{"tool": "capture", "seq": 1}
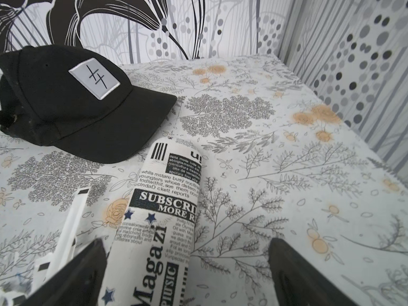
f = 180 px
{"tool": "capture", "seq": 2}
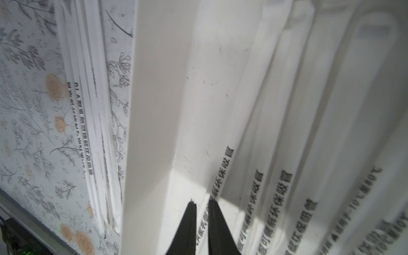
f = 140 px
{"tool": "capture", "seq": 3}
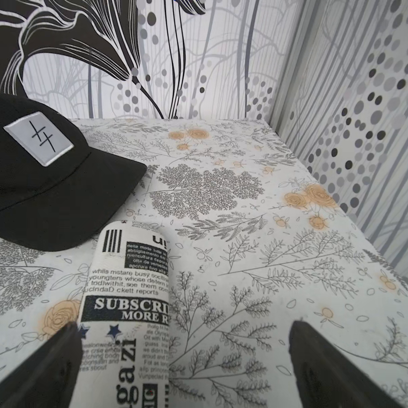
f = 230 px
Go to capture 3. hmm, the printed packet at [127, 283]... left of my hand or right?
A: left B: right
A
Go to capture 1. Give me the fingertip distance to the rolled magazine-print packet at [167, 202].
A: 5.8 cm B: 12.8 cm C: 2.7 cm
A
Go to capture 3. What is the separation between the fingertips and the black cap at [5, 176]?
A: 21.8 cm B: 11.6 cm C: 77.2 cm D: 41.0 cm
A
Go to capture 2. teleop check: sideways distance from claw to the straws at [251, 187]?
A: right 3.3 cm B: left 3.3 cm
A
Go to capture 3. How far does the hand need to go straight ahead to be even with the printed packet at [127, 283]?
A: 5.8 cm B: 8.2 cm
A
